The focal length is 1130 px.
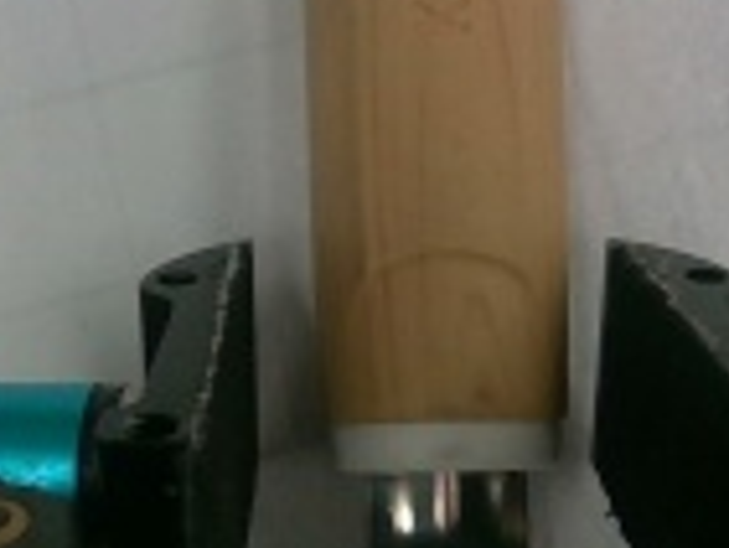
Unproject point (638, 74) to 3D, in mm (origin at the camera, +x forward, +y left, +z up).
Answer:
(114, -27, 20)

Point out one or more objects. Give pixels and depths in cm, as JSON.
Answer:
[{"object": "wooden handle", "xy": [436, 38], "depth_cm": 9.6}]

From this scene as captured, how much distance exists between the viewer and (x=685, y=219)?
0.370 ft

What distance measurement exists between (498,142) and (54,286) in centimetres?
4.6

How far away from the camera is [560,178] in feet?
0.297

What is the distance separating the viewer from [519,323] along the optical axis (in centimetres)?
8.7

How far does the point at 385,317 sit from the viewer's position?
9.1 centimetres

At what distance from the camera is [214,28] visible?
0.114 m

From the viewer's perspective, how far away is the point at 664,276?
0.085 metres

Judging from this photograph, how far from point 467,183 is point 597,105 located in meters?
0.024

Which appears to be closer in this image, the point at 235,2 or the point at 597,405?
the point at 597,405

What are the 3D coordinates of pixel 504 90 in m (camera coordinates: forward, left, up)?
(0.097, -0.012, 0.016)

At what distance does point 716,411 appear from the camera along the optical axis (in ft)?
0.242

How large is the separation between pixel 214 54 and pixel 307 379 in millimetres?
34

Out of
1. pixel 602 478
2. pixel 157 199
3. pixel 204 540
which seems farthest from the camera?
pixel 157 199

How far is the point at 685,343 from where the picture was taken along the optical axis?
0.078 meters

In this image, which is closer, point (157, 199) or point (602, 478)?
point (602, 478)

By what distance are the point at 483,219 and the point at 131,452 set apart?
4.0cm
